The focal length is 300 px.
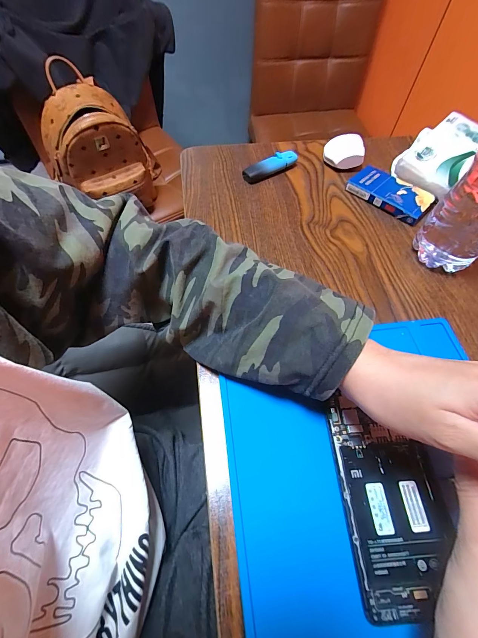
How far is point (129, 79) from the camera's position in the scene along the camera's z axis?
2.948 feet

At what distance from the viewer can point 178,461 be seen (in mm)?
440

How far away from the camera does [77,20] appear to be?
75.7 centimetres

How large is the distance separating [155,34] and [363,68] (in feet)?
2.290

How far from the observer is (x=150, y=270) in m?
0.251

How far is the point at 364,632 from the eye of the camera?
0.182m

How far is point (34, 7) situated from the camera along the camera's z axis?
70.2cm

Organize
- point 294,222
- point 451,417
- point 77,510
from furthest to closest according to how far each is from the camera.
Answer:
point 294,222, point 77,510, point 451,417

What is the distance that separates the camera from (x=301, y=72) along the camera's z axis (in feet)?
3.480

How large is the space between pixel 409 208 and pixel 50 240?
38.7 cm

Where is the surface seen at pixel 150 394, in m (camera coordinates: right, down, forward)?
(-0.153, 0.130, 0.516)

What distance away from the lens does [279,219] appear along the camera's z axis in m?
0.372

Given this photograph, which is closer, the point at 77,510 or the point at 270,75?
the point at 77,510

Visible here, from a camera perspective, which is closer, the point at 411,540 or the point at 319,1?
the point at 411,540

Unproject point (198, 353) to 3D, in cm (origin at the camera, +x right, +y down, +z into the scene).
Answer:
(-3.6, 3.1, 26.6)

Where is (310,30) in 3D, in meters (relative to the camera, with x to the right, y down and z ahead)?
(0.230, -0.926, 0.966)

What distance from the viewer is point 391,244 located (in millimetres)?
355

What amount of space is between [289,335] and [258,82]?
1215 mm

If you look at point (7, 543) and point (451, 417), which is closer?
point (451, 417)

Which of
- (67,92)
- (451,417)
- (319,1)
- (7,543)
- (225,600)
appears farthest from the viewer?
(319,1)

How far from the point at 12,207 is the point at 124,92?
0.957m

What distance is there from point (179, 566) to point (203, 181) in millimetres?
482

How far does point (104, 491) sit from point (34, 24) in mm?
1035
